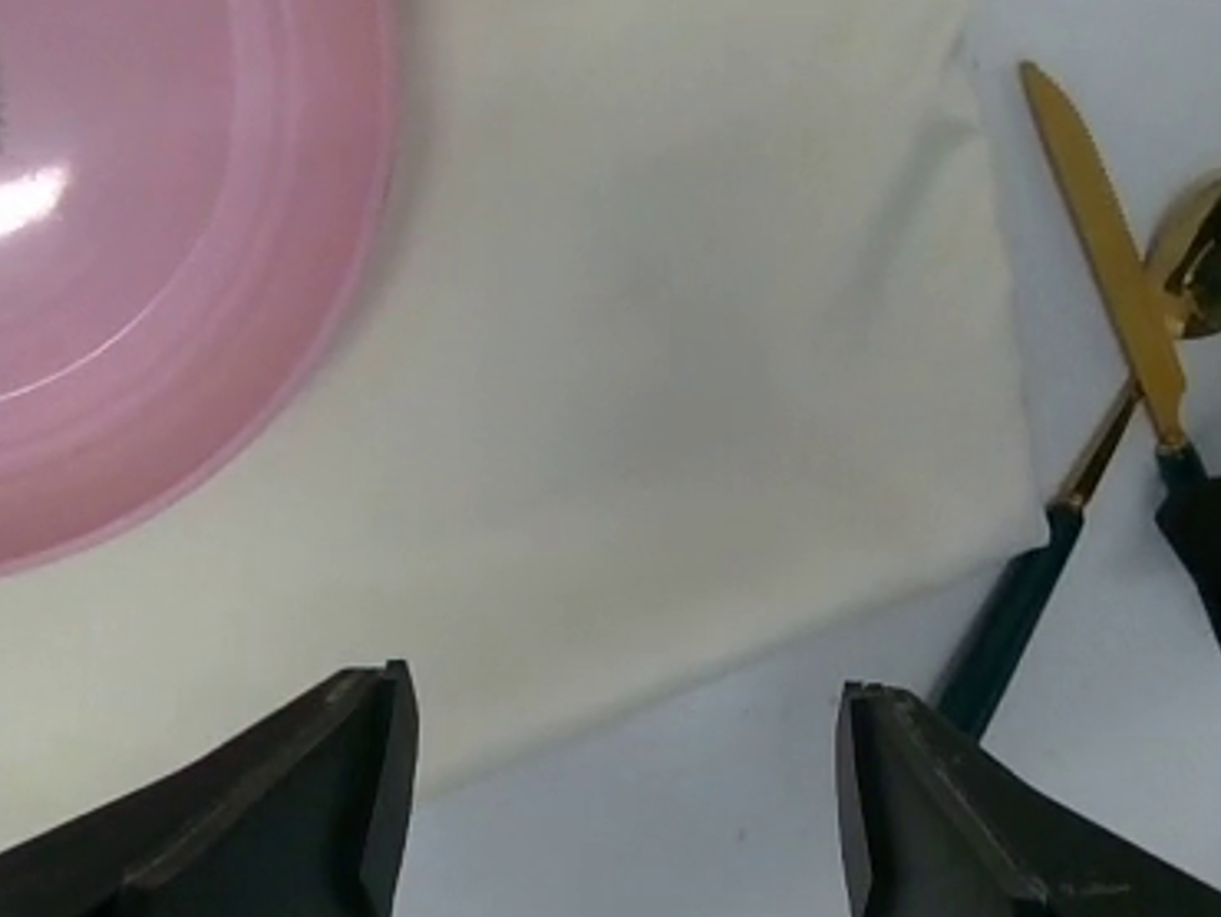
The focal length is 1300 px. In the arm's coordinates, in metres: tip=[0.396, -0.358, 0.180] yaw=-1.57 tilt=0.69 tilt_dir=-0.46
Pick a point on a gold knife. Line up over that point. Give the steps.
Gold knife: pixel (1070, 146)
Where the gripper would land: (397, 452)
Error right in the image ≈ 0.173 m
Error up in the image ≈ 0.071 m
Image right, in the arm's axes = (cos(yaw), sin(yaw)) = (cos(-1.57), sin(-1.57)) = (0.001, -1.000)
Image up, in the arm's axes = (-sin(yaw), cos(yaw)) = (1.000, 0.001)
Move = error right × image right + error up × image up = 0.173 × (0.001, -1.000) + 0.071 × (1.000, 0.001) = (0.071, -0.173) m
Target = tip + move = (0.396, -0.358) + (0.071, -0.173) = (0.467, -0.531) m
Length of the move = √(0.071² + (-0.173)²) = 0.187 m
Lined up before moving (within 0.02 m)? 0.187 ≥ 0.02, so no
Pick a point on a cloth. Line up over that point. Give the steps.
Cloth: pixel (664, 400)
Where the gripper would land: (397, 452)
Error right in the image ≈ 0.064 m
Error up in the image ≈ 0.010 m
Image right, in the arm's axes = (cos(yaw), sin(yaw)) = (cos(-1.57), sin(-1.57)) = (0.001, -1.000)
Image up, in the arm's axes = (-sin(yaw), cos(yaw)) = (1.000, 0.001)
Move = error right × image right + error up × image up = 0.064 × (0.001, -1.000) + 0.010 × (1.000, 0.001) = (0.010, -0.064) m
Target = tip + move = (0.396, -0.358) + (0.010, -0.064) = (0.406, -0.422) m
Length of the move = √(0.010² + (-0.064)²) = 0.065 m
Lined up before moving (within 0.02 m)? 0.065 ≥ 0.02, so no
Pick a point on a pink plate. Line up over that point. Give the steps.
Pink plate: pixel (4, 47)
Where the gripper would land: (397, 452)
Error right in the image ≈ -0.072 m
Error up in the image ≈ 0.084 m
Image right, in the arm's axes = (cos(yaw), sin(yaw)) = (cos(-1.57), sin(-1.57)) = (0.001, -1.000)
Image up, in the arm's axes = (-sin(yaw), cos(yaw)) = (1.000, 0.001)
Move = error right × image right + error up × image up = -0.072 × (0.001, -1.000) + 0.084 × (1.000, 0.001) = (0.084, 0.072) m
Target = tip + move = (0.396, -0.358) + (0.084, 0.072) = (0.480, -0.286) m
Length of the move = √(0.084² + 0.072²) = 0.111 m
Lined up before moving (within 0.02 m)? 0.111 ≥ 0.02, so no
